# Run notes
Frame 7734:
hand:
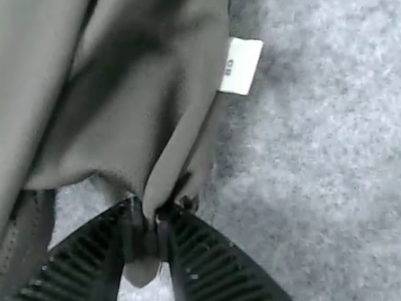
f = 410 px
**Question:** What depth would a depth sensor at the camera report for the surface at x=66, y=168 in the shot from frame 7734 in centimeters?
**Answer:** The depth is 14.8 cm.

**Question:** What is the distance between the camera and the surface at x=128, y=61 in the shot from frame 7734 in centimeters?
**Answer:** 14.7 cm or so.

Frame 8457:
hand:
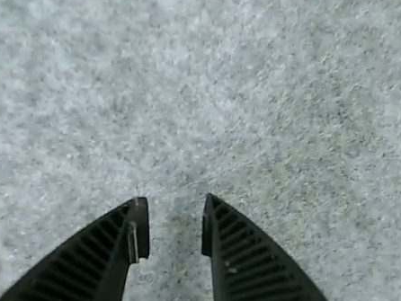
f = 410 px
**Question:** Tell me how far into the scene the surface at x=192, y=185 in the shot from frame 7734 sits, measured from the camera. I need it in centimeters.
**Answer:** 14.0 cm or so.

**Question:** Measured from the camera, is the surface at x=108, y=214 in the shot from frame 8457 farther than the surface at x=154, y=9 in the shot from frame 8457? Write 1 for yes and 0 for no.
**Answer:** 0

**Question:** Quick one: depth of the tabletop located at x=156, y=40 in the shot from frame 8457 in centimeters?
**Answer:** I'd say 14.0 cm.

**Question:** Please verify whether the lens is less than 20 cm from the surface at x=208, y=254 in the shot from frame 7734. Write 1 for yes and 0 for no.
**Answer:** 1

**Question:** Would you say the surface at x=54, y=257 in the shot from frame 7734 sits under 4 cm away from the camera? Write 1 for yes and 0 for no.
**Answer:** 0

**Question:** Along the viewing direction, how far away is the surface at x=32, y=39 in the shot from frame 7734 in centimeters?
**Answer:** I'd say 13.6 cm.

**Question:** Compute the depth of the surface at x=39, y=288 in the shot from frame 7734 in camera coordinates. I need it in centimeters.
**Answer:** Maybe 8.7 cm.

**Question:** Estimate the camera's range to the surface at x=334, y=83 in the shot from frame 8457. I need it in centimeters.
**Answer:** Somewhere near 16.5 cm.

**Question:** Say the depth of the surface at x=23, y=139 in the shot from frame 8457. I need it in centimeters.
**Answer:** 13.9 cm or so.

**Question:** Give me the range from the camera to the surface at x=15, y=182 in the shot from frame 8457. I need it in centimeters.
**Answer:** The depth is 14.2 cm.

